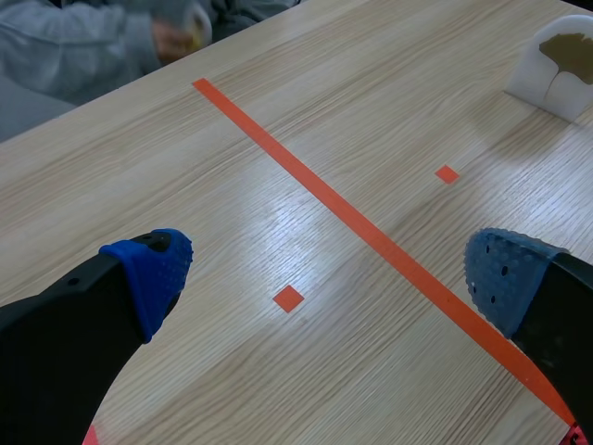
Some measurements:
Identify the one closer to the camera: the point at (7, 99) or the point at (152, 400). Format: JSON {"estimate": "point at (152, 400)"}
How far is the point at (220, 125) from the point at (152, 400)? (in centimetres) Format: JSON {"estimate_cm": 30.8}
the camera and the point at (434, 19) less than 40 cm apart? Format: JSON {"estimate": false}
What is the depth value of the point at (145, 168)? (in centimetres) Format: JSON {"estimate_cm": 41.3}
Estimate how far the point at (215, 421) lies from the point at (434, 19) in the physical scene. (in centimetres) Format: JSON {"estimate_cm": 60.4}
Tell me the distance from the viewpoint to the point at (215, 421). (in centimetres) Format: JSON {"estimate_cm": 27.0}
